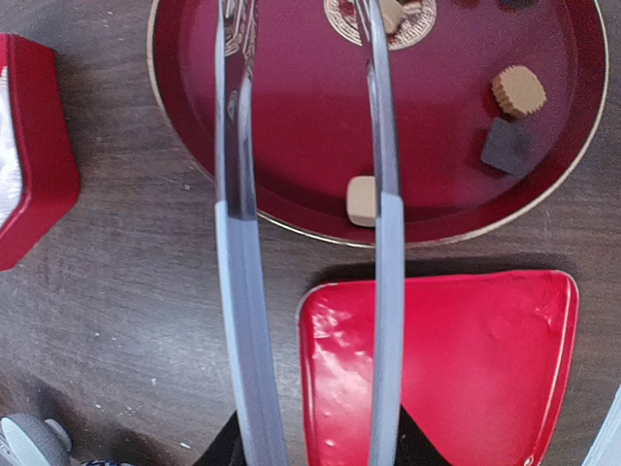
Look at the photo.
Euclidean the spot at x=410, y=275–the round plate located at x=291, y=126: 11.3 centimeters
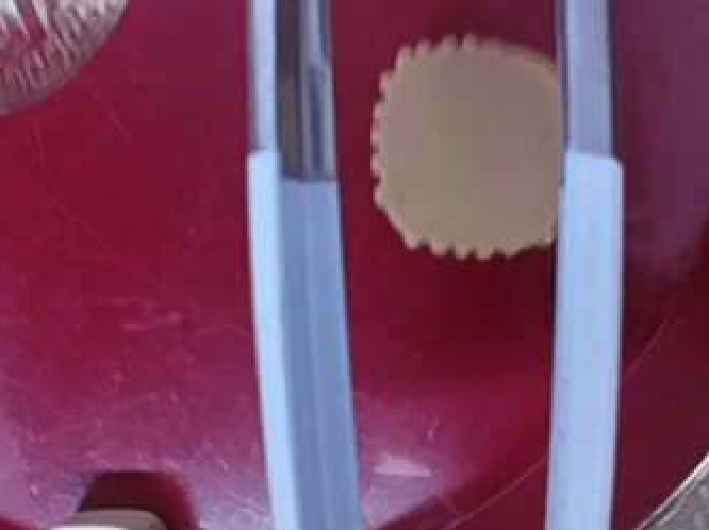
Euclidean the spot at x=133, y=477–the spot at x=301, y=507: 8.4 centimeters
